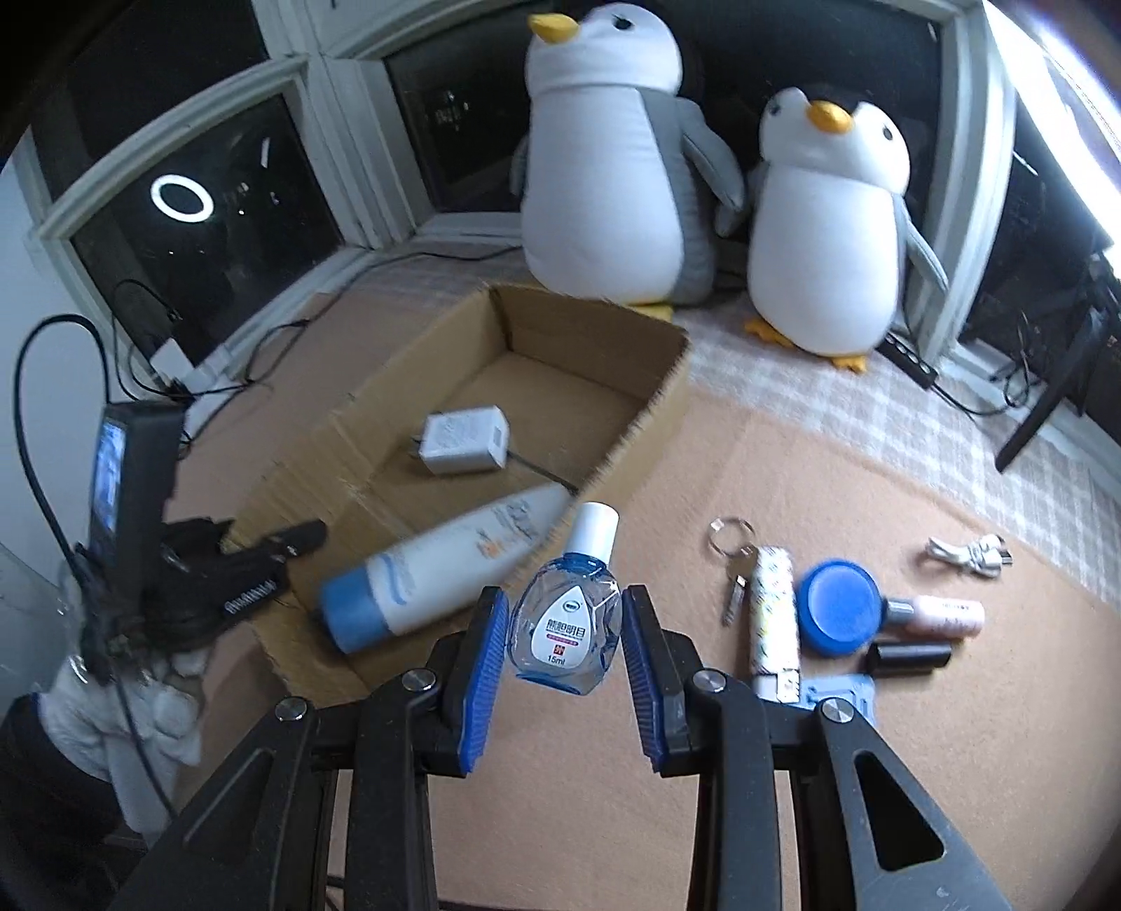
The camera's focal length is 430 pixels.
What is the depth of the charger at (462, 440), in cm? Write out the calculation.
Physical size ≈ 4.0 cm
Edge pixels: (460, 410), (466, 473)
Size in the image = √((466 − 460)² + (473 − 410)²) = 63 px
Depth = focal length × physical size ÷ size in the image = 430 × 4.0 ÷ 63 = 27.3 cm
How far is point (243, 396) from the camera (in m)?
0.405
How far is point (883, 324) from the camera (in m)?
0.238
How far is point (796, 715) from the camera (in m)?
0.067
